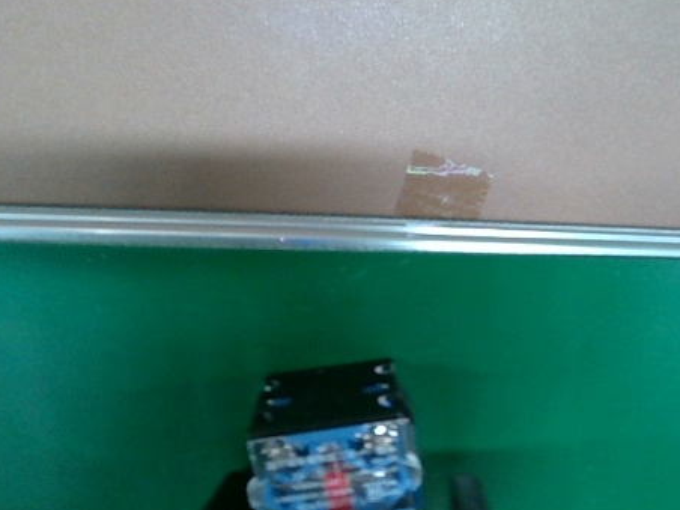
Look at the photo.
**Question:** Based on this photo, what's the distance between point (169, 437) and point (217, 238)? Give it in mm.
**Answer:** 53 millimetres.

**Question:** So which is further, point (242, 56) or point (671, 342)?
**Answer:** Point (242, 56).

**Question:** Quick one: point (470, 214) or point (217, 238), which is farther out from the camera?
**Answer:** Point (470, 214).

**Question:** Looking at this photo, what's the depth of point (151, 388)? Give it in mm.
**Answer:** 143 millimetres.

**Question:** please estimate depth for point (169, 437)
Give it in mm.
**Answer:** 146 millimetres.

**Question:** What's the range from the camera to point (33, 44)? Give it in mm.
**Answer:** 188 millimetres.

